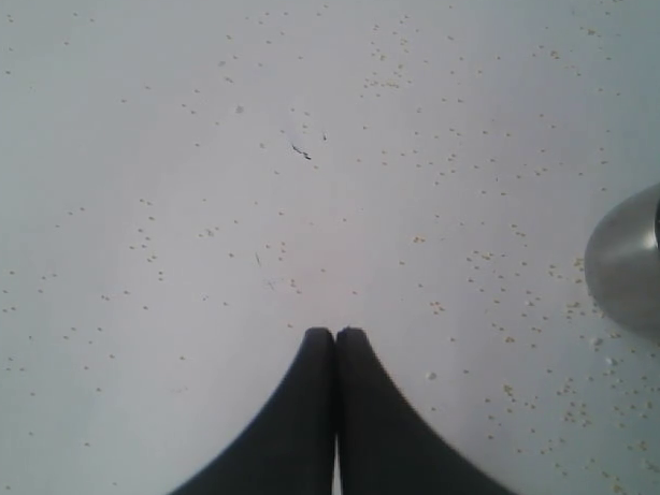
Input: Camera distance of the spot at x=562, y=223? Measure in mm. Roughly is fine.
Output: Looking through the camera, the spot at x=562, y=223 is about 302 mm away.
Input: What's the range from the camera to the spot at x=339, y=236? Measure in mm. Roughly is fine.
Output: The scene depth at the spot at x=339, y=236 is 303 mm.
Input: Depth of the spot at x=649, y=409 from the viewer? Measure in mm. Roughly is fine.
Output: The spot at x=649, y=409 has a depth from the camera of 278 mm.
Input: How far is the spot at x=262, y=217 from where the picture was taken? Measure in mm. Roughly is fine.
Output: The scene depth at the spot at x=262, y=217 is 307 mm.
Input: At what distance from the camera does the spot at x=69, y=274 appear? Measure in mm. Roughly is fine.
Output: The spot at x=69, y=274 lies at roughly 302 mm from the camera.
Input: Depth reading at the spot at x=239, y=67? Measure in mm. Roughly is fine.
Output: In this image, the depth of the spot at x=239, y=67 is roughly 331 mm.
